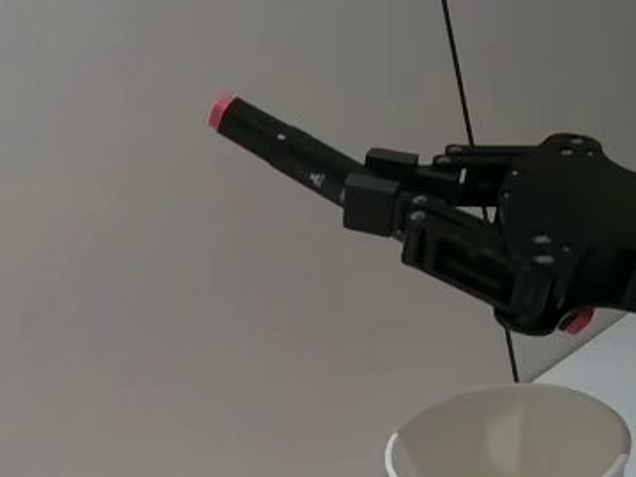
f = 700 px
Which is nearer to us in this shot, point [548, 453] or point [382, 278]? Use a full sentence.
In the depth comparison of point [548, 453] and point [382, 278], the closer one is point [548, 453].
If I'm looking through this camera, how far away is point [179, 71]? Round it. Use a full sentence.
Point [179, 71] is at a depth of 14 in.
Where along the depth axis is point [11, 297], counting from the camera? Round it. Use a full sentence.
Looking through the camera, point [11, 297] is about 12 in away.
